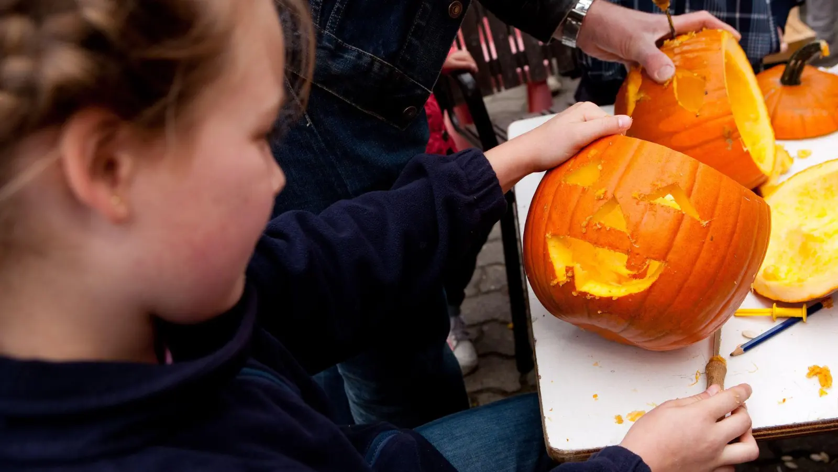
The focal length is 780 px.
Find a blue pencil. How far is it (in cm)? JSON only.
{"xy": [774, 331], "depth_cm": 72.8}
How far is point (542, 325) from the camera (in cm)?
78.8
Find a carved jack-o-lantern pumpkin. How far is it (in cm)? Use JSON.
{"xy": [643, 244], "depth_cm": 68.8}
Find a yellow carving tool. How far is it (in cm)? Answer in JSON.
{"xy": [774, 312], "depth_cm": 74.2}
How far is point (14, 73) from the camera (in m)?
0.42
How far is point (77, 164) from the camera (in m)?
0.45
